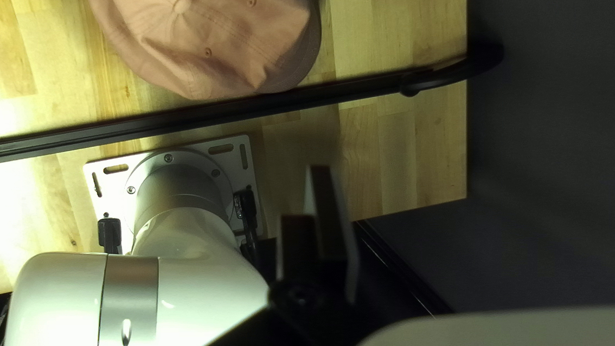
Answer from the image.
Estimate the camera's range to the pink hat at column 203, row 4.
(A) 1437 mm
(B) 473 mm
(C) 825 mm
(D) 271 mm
(B) 473 mm
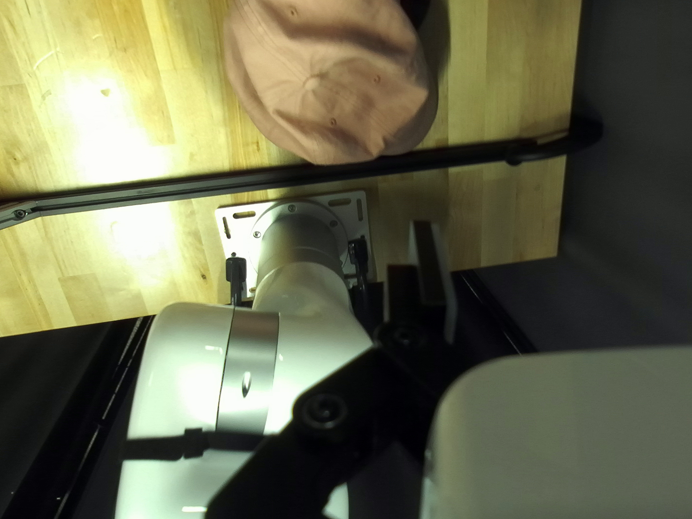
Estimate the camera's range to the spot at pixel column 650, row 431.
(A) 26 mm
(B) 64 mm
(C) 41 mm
(B) 64 mm
